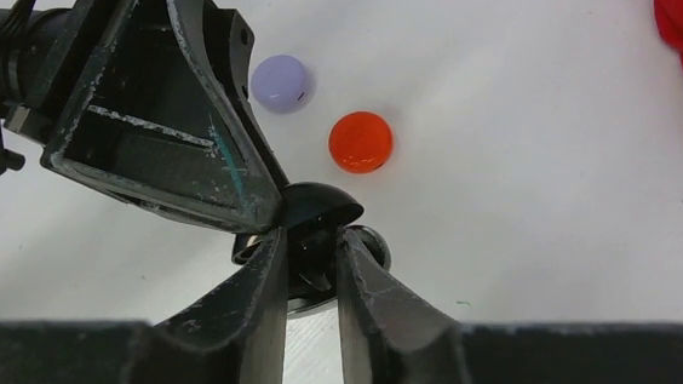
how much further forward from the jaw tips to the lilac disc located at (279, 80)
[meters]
0.23 meters.
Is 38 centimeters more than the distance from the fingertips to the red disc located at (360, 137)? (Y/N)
Y.
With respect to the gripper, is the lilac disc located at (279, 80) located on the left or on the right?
Left.
